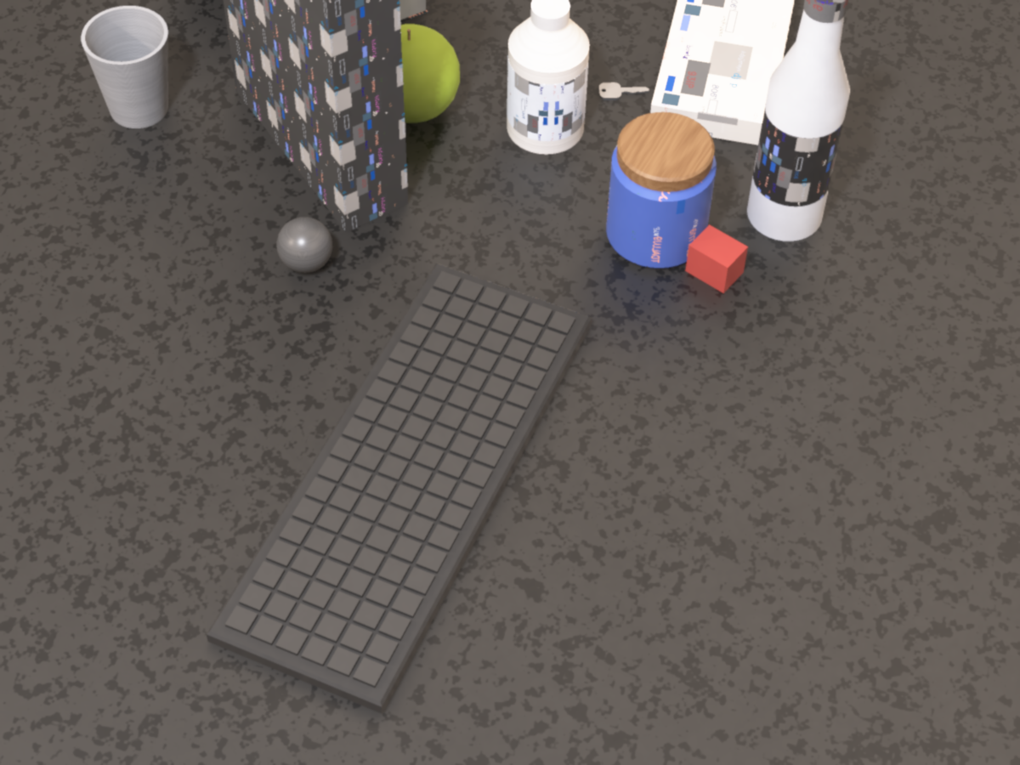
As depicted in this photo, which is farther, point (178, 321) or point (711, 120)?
point (711, 120)

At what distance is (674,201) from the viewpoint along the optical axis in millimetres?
1382

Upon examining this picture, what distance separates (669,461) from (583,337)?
125mm

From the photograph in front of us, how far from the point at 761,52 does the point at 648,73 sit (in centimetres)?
9.7

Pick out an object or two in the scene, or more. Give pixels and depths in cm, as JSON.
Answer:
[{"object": "cup", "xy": [132, 81], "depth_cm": 148.1}, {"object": "key", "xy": [616, 91], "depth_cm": 156.3}]

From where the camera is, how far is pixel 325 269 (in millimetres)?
1444

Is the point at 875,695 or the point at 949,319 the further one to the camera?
the point at 949,319

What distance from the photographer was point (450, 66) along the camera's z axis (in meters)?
1.501

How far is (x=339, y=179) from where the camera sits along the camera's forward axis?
4.668ft

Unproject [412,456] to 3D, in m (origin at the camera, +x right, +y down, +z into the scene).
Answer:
(-0.069, 0.052, 1.319)

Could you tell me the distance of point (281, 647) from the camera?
48.17 inches

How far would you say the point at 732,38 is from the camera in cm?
157.0

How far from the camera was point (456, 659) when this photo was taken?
4.066 ft

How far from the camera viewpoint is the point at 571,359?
54.62 inches

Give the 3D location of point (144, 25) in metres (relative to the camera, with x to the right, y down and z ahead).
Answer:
(-0.297, -0.290, 1.511)

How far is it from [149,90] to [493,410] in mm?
409

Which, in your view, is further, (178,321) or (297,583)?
(178,321)

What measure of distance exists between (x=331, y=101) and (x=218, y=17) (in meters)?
0.304
